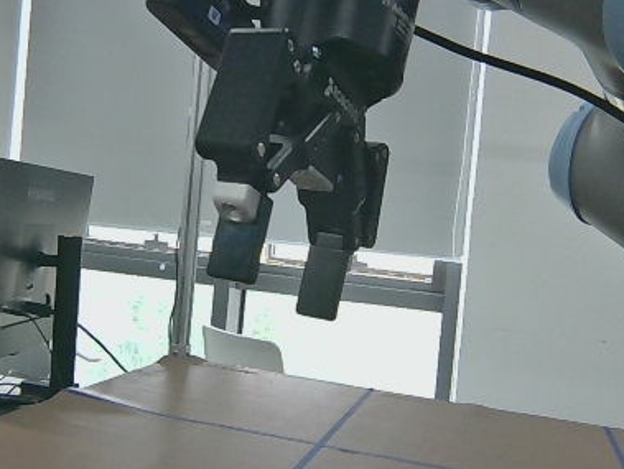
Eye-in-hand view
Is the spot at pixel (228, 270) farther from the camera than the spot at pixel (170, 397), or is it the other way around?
the spot at pixel (170, 397)
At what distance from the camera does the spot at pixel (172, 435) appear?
893 mm
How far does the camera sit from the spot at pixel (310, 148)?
340 mm
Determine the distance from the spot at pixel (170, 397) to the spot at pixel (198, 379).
95 mm
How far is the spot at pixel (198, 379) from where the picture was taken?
1091 mm
